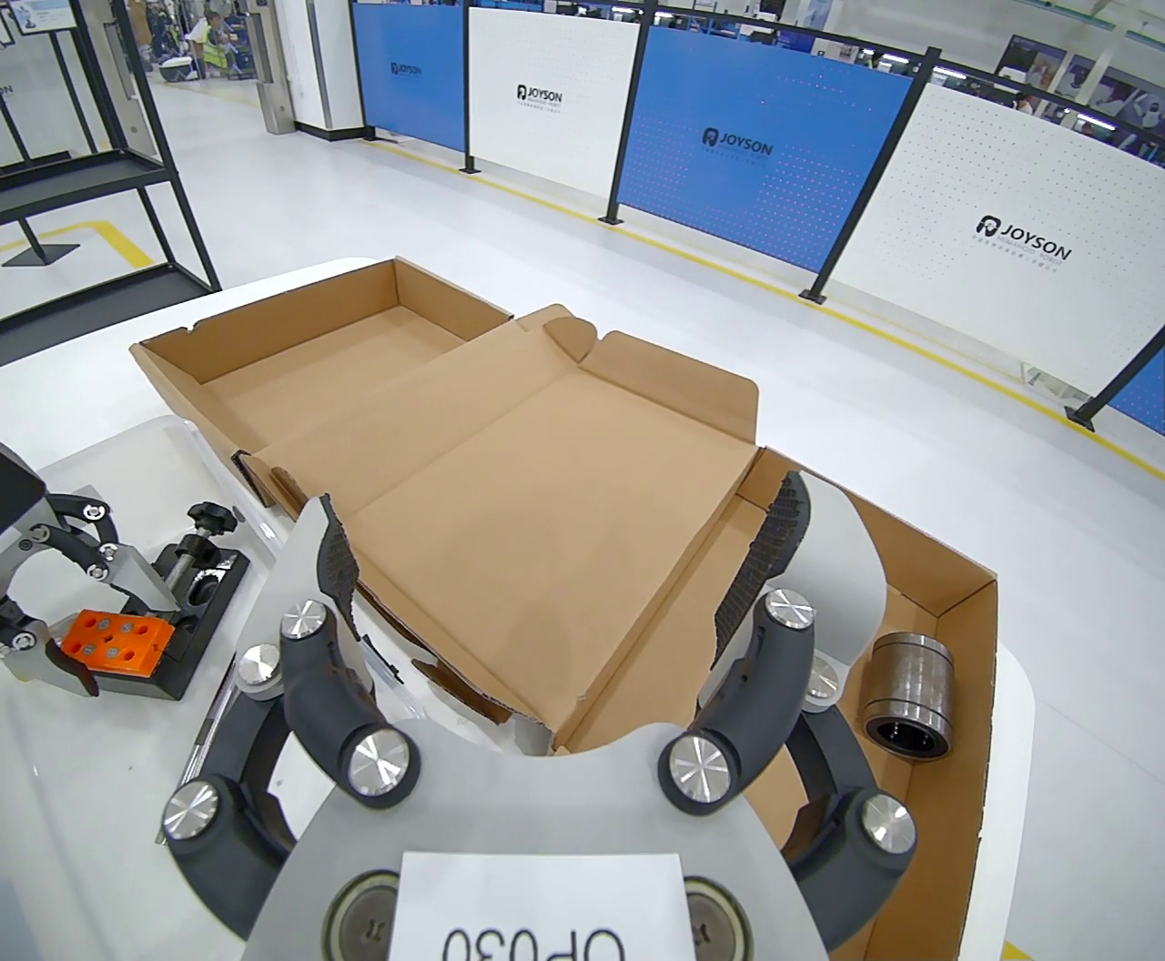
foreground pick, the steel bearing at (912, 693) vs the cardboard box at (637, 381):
the steel bearing
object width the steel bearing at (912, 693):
58 mm
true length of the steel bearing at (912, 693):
84 mm
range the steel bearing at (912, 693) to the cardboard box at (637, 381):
329 mm
